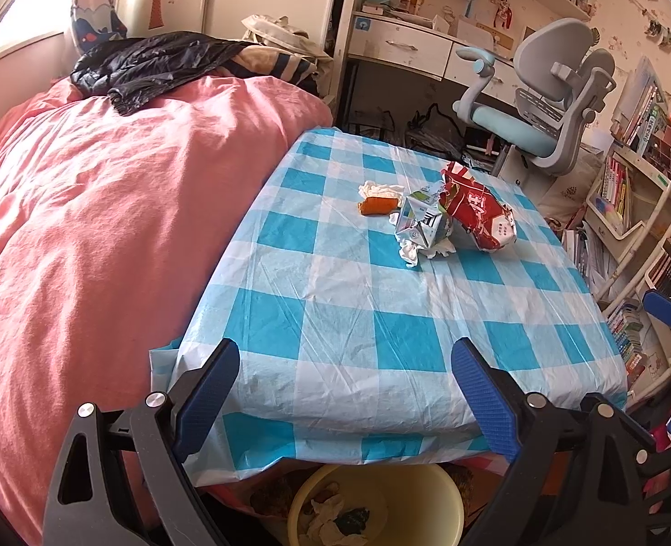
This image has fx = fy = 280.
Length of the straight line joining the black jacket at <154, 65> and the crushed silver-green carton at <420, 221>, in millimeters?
767 mm
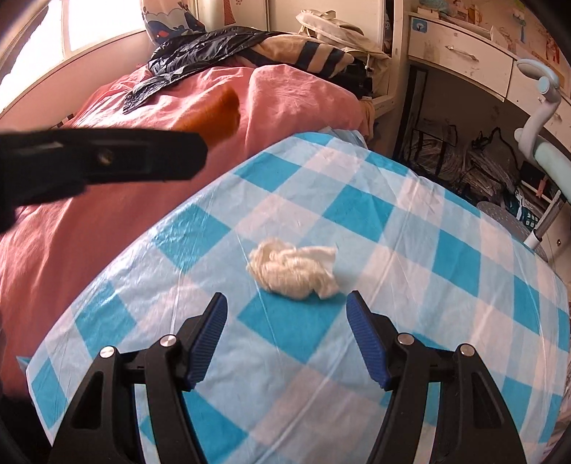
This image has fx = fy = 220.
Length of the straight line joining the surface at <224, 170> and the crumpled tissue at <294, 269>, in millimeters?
165 mm
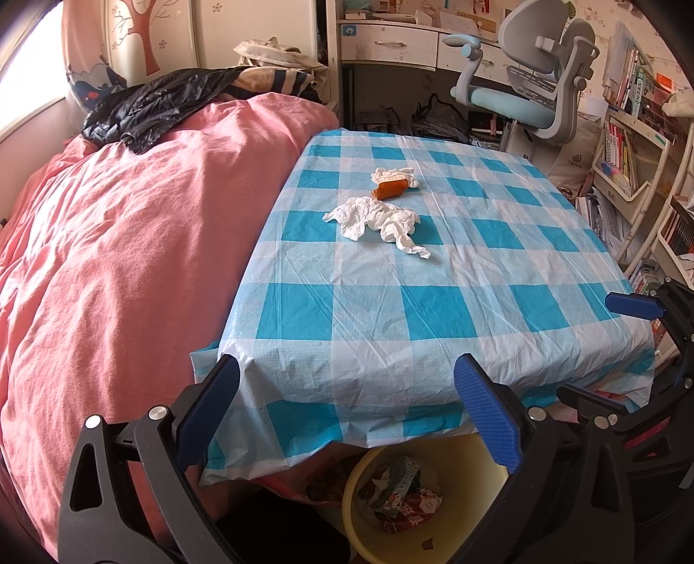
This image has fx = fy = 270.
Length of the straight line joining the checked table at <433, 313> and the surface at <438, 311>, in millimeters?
5 mm
